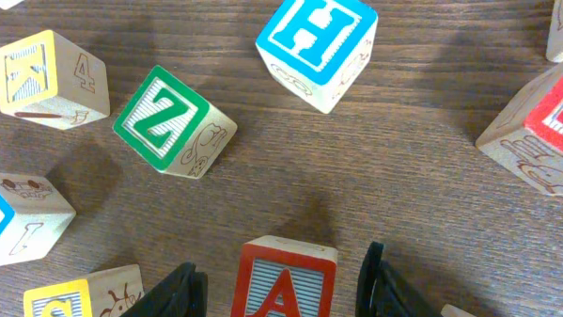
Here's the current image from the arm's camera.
Does the left side of the frame lie nearer to the cube at [54, 90] than the right side does?
Answer: yes
Is the yellow block at [26, 60] lost if only the right half of the frame is kept?
Answer: yes
